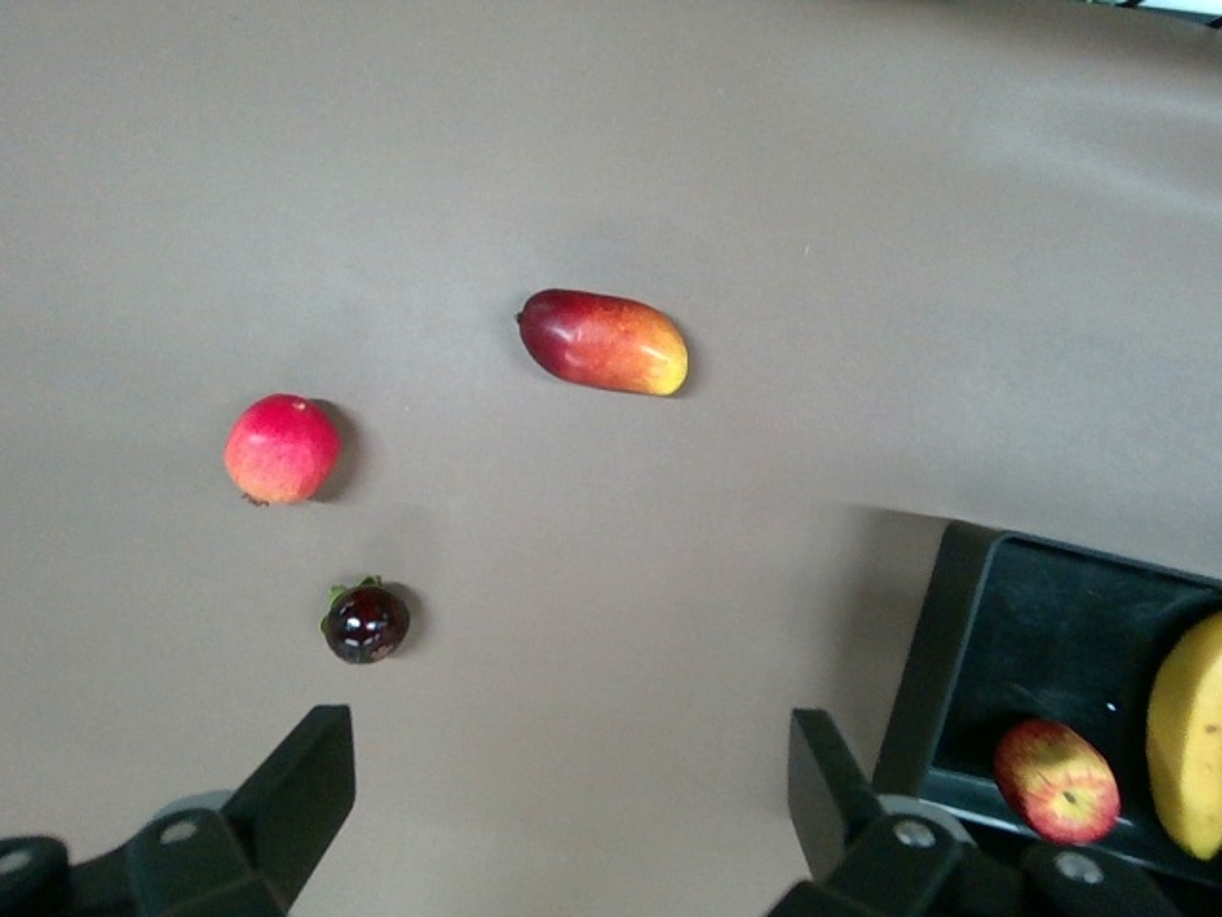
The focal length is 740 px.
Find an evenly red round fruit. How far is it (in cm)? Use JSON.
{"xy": [281, 449], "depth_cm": 52.0}
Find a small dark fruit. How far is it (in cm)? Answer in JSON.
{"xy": [367, 621], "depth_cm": 54.6}
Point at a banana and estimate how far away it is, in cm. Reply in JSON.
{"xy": [1186, 698], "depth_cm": 50.2}
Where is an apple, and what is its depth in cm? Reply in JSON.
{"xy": [1054, 778], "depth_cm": 48.5}
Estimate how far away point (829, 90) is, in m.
0.52
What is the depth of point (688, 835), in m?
0.59
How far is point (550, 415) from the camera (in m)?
0.56
